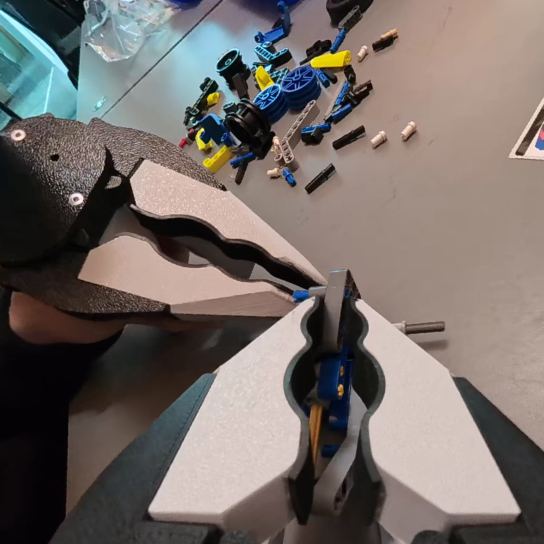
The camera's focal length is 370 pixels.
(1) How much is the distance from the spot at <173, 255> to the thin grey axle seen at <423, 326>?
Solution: The Euclidean distance from the spot at <173, 255> to the thin grey axle seen at <423, 326> measures 14.1 cm.
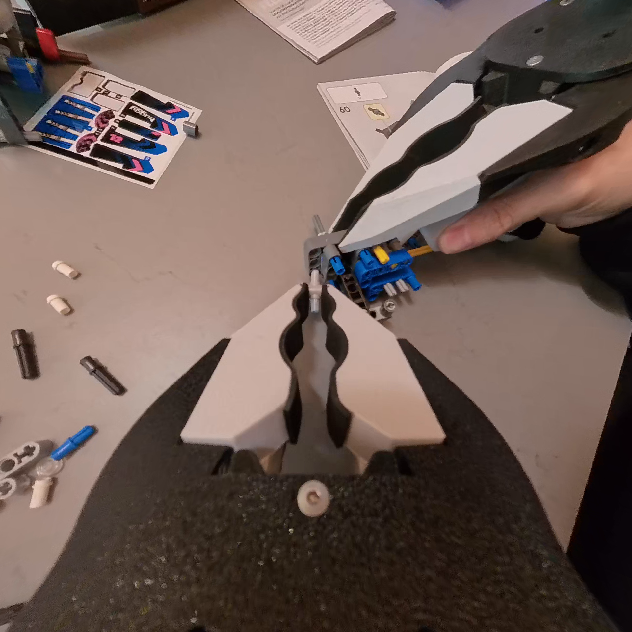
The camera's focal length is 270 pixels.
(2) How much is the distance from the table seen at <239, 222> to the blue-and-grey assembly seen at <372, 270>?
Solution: The Euclidean distance from the table seen at <239, 222> to the blue-and-grey assembly seen at <372, 270> measures 9.4 cm.
